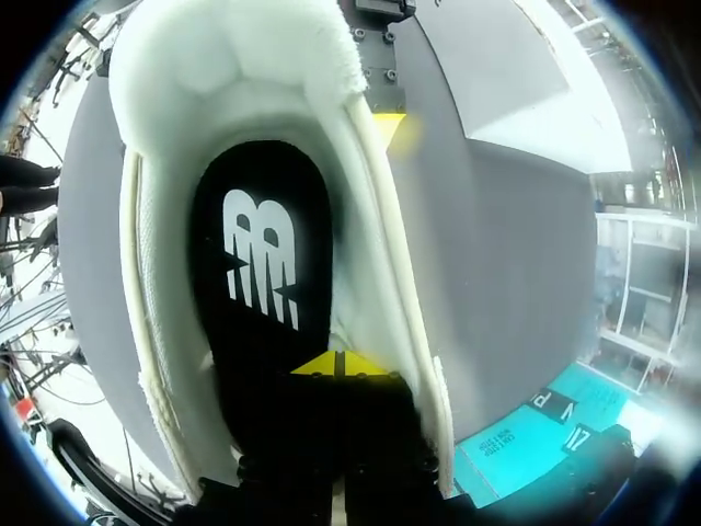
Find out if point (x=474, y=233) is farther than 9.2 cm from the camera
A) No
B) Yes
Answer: B
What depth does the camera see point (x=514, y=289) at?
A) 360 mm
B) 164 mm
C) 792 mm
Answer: B
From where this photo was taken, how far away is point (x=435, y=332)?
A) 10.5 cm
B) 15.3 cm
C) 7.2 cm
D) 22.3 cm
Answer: B
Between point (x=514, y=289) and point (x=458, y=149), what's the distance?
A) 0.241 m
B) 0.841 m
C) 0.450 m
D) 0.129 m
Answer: D
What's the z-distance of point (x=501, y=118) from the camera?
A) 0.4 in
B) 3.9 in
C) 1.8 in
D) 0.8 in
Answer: B
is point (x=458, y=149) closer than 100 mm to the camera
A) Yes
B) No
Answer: B
